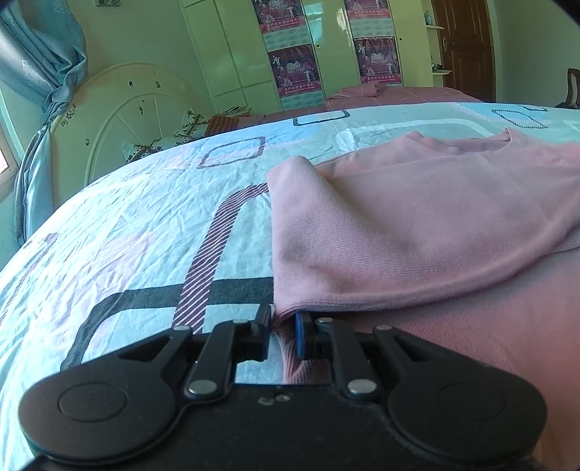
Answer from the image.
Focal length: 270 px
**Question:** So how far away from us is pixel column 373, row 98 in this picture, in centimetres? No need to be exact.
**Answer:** Approximately 139 cm.

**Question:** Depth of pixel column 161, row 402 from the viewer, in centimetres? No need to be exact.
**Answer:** Depth: 5 cm.

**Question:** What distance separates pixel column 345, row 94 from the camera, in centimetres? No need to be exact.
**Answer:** Somewhere near 152 cm.

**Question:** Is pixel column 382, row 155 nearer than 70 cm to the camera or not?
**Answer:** yes

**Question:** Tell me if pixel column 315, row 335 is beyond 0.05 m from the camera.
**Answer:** yes

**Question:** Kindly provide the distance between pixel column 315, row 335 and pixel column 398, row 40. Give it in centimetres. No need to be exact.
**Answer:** About 264 cm.

